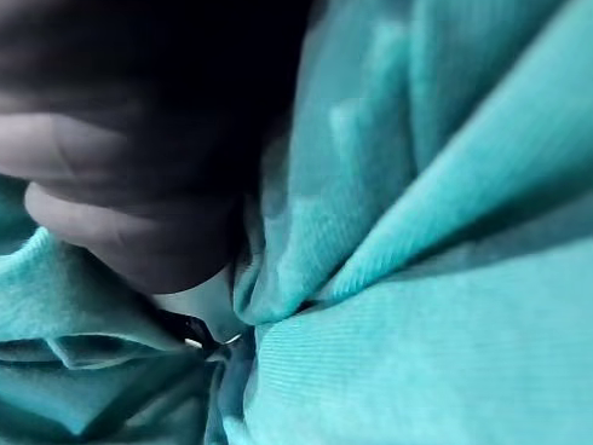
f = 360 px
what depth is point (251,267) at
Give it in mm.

68 millimetres

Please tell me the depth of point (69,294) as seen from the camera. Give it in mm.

62 millimetres

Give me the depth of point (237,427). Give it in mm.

81 millimetres

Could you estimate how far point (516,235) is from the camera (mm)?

52 millimetres

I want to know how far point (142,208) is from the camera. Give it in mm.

61 millimetres

